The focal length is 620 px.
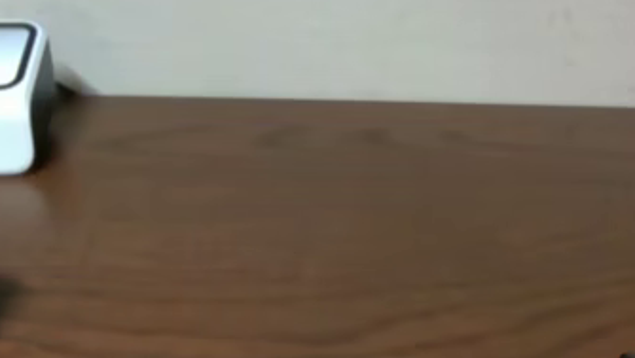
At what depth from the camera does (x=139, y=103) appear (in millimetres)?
596

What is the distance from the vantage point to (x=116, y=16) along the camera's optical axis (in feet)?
1.879

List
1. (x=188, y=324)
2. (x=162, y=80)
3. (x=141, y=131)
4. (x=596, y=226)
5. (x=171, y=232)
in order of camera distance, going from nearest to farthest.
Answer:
(x=188, y=324), (x=171, y=232), (x=596, y=226), (x=141, y=131), (x=162, y=80)

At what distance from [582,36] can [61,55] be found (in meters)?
0.511

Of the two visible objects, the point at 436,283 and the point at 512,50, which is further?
the point at 512,50

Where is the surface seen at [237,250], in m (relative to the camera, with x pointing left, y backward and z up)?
(0.052, -0.399, -0.047)

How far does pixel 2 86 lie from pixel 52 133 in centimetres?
8.7

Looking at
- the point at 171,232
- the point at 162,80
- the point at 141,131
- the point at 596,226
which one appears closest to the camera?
the point at 171,232

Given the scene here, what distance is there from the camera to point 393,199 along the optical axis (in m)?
0.465

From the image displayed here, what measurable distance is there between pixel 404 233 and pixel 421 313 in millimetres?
80

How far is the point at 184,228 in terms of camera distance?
1.369 feet

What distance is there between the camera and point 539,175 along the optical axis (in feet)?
1.679

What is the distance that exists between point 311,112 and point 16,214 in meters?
0.286

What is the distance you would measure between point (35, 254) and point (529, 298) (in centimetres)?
30.9

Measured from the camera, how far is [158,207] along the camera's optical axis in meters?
0.439

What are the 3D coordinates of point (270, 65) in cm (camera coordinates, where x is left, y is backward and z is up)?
(4.7, -60.9, 11.2)

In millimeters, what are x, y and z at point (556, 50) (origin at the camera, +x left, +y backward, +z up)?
(-237, -624, 128)

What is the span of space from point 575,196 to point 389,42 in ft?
0.753

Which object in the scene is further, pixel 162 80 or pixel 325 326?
pixel 162 80

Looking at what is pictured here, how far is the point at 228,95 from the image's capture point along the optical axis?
62.0 centimetres

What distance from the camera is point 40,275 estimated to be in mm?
367

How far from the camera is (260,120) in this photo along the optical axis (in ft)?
1.885

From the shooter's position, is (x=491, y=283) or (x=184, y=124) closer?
(x=491, y=283)
